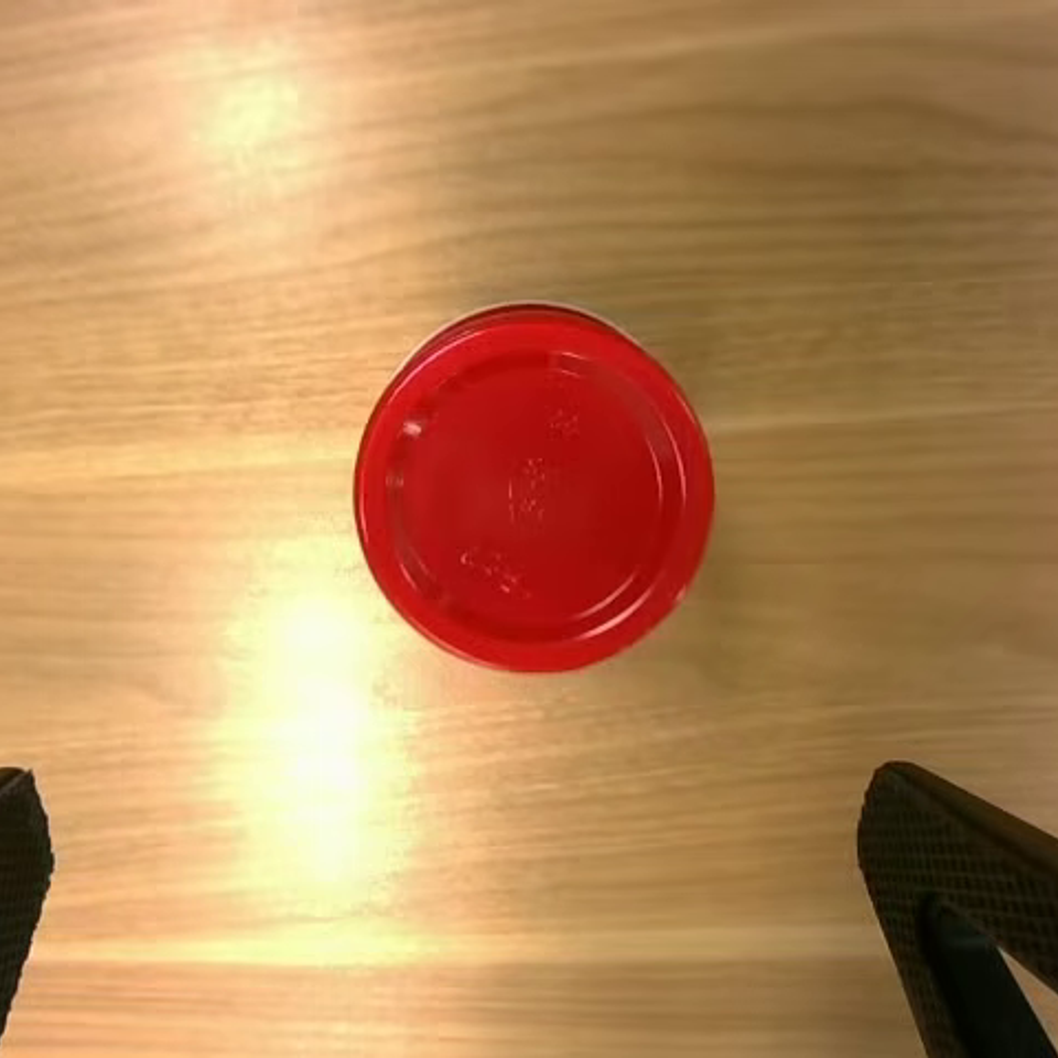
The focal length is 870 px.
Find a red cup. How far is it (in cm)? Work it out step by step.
Position in the image: (534, 468)
Opposite edges: (405, 364), (660, 619)
Apparent size = sqrt((660 - 405)^2 + (619 - 364)^2) = 361 px
Real size: about 6.4 cm
Depth = focal length * real size / apparent size = 870 * 6.4 / 361 = 15.4 cm
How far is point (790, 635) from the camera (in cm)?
25.8
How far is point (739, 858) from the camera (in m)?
0.27
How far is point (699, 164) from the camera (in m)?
0.24
